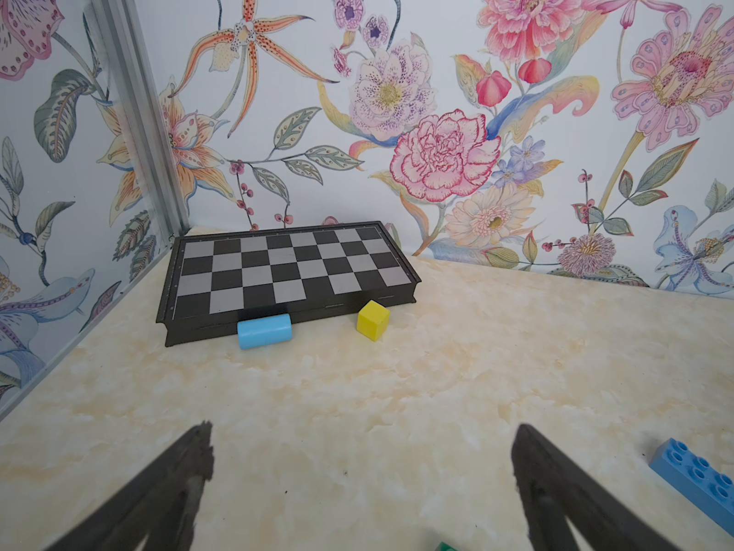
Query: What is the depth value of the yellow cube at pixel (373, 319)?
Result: Roughly 0.366 m from the viewpoint.
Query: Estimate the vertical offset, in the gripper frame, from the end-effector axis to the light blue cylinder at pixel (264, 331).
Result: Shift 0.124 m down.
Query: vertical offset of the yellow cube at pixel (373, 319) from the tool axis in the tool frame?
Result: It's 0.127 m down.
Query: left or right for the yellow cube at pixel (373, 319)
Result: Right, as far as I can tell.
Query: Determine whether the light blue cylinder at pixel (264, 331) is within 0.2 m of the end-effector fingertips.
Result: No.
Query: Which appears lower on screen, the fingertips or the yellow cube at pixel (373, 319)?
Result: In the image, the fingertips appear lower than the yellow cube at pixel (373, 319).
